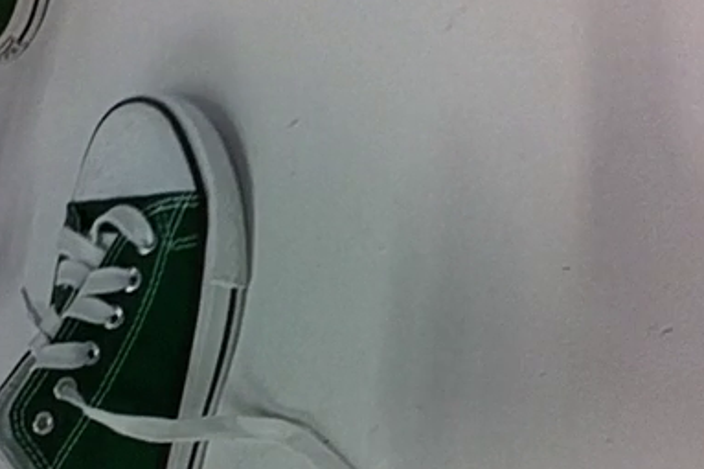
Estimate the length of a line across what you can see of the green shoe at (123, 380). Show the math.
Physical size: about 8.4 cm
Endpoints: (22, 358), (217, 402)
Apparent size = sqrt((217 - 22)^2 + (402 - 358)^2) = 200 px
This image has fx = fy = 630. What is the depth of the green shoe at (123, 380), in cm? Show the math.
Distance from the camera = focal length * physical size / apparent size = 630 * 8.4 / 200 = 26.5 cm
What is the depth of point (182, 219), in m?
0.255
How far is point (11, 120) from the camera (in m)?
0.393
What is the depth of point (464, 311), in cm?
22.4
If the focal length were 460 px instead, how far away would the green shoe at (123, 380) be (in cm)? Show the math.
Distance from the camera = focal length * physical size / apparent size = 460 * 8.4 / 200 = 19.3 cm
